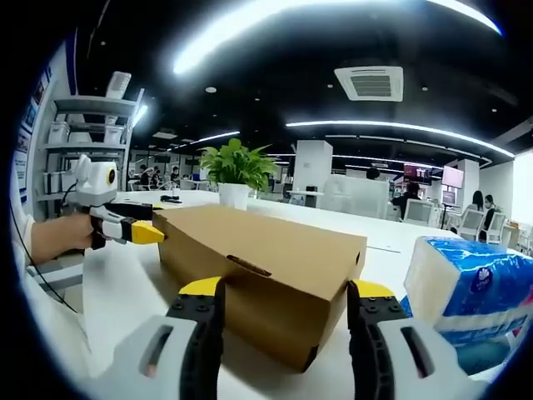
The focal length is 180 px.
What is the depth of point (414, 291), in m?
0.10
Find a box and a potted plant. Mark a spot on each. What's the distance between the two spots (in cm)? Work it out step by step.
Box: pixel (287, 270), depth ≈ 10.4 cm
Potted plant: pixel (239, 170), depth ≈ 73.3 cm
Offset across the image ≈ 25.9 cm
Depth offset = 73.3 - 10.4 = 62.9 cm
Total distance = √(offset across the image² + depth offset²) = √(25.9² + 62.9²) = 68.0 cm
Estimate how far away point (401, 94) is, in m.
1.78
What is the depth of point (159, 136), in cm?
430.6
